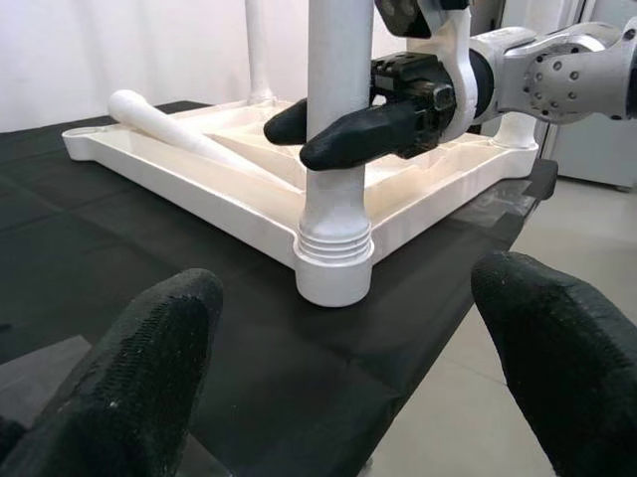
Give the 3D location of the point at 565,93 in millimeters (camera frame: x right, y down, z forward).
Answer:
(151, -89, 249)

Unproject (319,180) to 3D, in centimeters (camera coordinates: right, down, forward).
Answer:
(-0.1, -3.3, 23.7)

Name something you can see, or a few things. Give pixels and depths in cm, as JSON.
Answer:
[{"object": "loose white leg", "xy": [169, 128], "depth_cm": 47.9}]

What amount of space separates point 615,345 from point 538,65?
249 mm

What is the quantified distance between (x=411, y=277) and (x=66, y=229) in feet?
1.050

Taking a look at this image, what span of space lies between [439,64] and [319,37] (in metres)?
0.070

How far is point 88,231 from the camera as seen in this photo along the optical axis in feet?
1.249

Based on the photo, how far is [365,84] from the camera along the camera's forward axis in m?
0.216

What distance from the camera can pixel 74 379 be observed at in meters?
0.061

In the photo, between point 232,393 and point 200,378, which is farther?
point 232,393

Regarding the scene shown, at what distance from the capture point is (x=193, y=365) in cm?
8.1

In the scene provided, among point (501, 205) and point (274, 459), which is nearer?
point (274, 459)

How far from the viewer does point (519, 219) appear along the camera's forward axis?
40.3 cm

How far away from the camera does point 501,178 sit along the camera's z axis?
50.5cm

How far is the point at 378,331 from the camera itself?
25.9 cm

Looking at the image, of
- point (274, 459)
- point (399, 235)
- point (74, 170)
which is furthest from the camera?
point (74, 170)

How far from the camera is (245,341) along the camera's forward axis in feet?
0.829

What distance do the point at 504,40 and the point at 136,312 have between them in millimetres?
283
